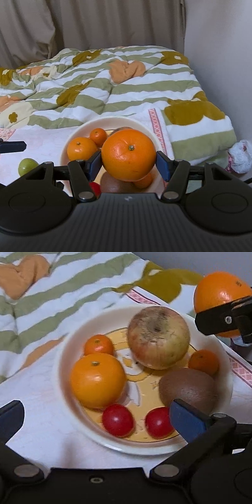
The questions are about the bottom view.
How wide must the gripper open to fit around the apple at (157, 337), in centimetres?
7.0 centimetres
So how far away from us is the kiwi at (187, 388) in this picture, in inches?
8.6 inches
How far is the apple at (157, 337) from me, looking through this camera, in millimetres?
243 millimetres
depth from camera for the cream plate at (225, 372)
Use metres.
0.242 metres
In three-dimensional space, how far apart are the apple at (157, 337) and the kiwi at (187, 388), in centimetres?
6.1 centimetres
